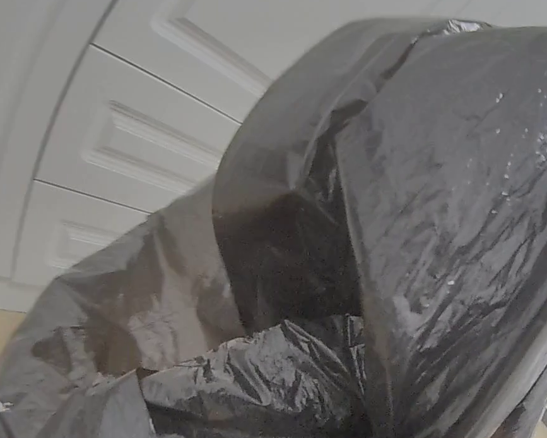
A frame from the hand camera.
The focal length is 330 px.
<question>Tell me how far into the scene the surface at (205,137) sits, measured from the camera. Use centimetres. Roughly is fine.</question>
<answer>49</answer>
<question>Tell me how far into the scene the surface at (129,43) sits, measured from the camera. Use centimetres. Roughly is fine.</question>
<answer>38</answer>
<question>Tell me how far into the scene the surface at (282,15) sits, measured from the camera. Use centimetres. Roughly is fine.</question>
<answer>42</answer>
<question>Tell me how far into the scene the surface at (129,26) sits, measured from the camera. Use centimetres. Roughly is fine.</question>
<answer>37</answer>
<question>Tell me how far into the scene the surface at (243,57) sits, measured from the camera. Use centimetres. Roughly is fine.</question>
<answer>44</answer>
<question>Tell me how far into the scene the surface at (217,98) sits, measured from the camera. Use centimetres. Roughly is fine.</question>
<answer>46</answer>
